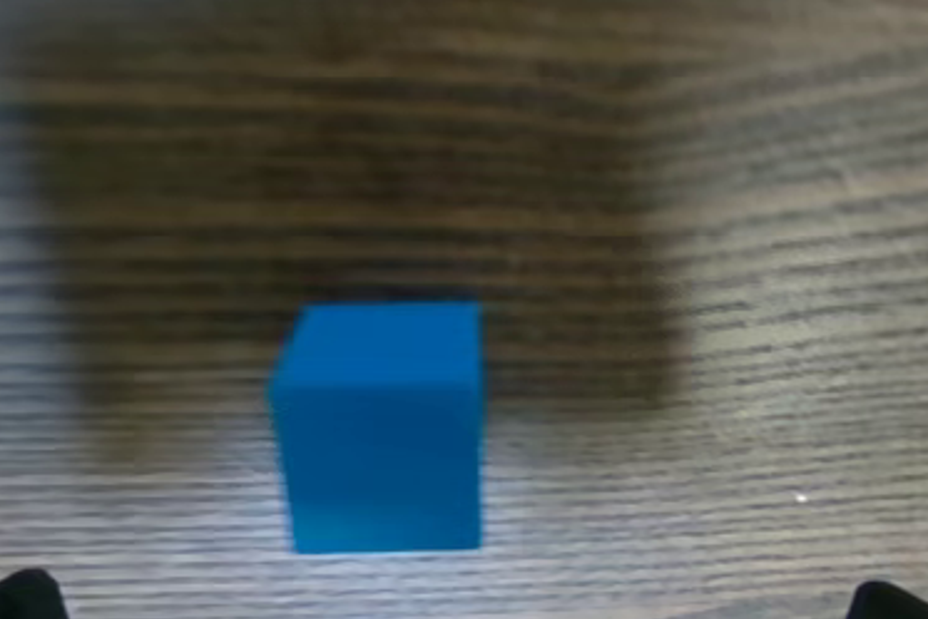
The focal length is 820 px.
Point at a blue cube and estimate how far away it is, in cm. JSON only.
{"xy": [381, 423], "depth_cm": 9.9}
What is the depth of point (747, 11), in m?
0.10
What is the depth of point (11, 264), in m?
0.12
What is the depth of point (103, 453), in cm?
13.1
